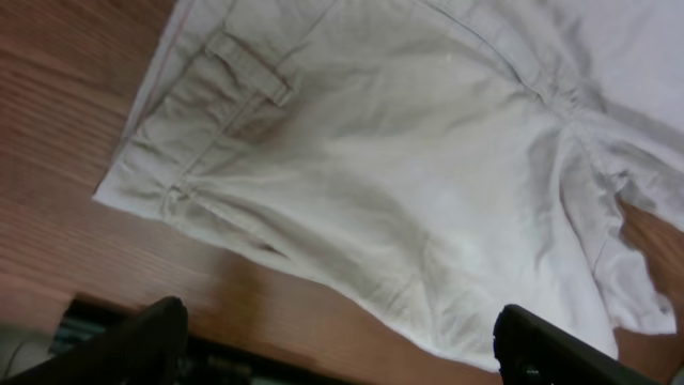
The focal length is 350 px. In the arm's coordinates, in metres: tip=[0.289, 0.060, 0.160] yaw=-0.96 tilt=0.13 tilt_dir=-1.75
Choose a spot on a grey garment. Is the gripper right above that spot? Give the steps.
Grey garment: at (378, 143)
Spot straight below the gripper: (319, 113)
Error right in the image ~ 0.042 m
Error up in the image ~ -0.023 m
Image right, in the arm's axes = (cos(yaw), sin(yaw)) = (cos(-0.96), sin(-0.96)) = (0.574, -0.819)
Image up, in the arm's axes = (-sin(yaw), cos(yaw)) = (0.819, 0.574)
Move = error right * image right + error up * image up = 0.042 * (0.574, -0.819) + (-0.023) * (0.819, 0.574) = (0.005, -0.048) m
New position = tip + move = (0.289, 0.060) + (0.005, -0.048) = (0.294, 0.012) m
Distance to move = sqrt(0.005**2 + (-0.048)**2) = 0.048 m
Lined up (within 0.02 m)? 0.048 >= 0.02, so no
